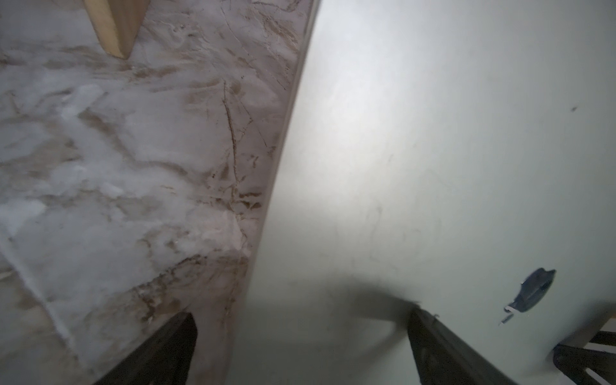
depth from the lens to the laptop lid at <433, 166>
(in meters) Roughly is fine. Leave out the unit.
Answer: 0.08
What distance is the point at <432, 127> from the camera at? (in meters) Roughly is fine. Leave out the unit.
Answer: 0.07
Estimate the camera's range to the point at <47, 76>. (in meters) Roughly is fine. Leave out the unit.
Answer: 0.14
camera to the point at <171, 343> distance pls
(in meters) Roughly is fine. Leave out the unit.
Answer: 0.07
